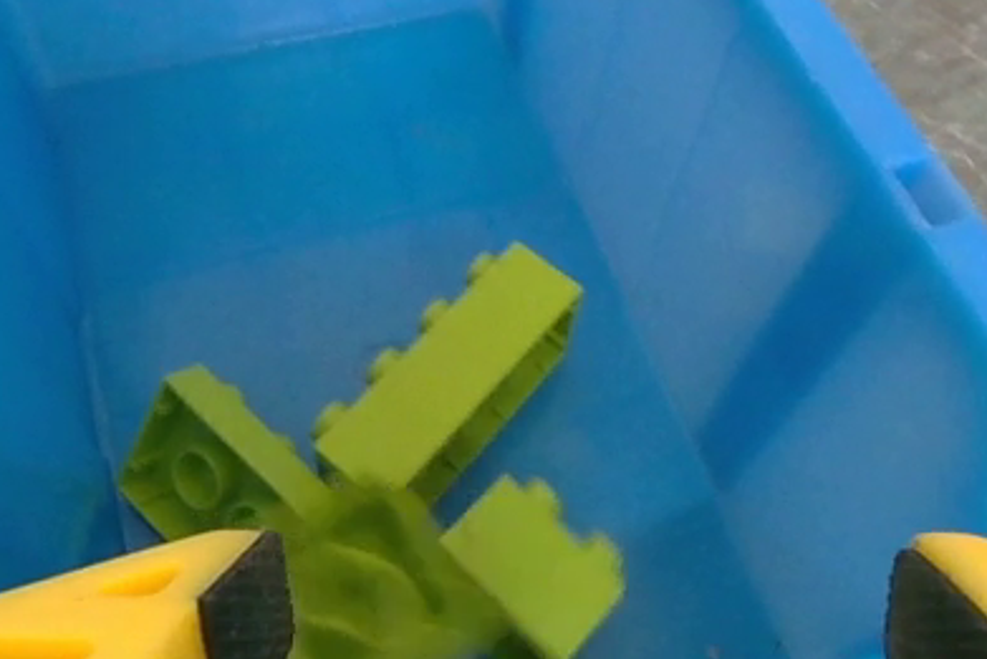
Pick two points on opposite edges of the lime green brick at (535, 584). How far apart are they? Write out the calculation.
Real size ≈ 3.1 cm
Opposite edges: (465, 514), (586, 635)
Apparent size = √((586 − 465)² + (635 − 514)²) = 171 px
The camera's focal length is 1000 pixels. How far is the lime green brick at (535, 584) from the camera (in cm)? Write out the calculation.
Depth = focal length × real size ÷ apparent size = 1000 × 3.1 ÷ 171 = 18.1 cm
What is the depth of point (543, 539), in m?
0.189
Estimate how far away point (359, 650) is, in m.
0.173
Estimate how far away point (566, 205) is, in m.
0.269
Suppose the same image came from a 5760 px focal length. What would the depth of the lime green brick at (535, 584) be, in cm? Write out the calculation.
Depth = focal length × real size ÷ apparent size = 5760 × 3.1 ÷ 171 = 104.4 cm
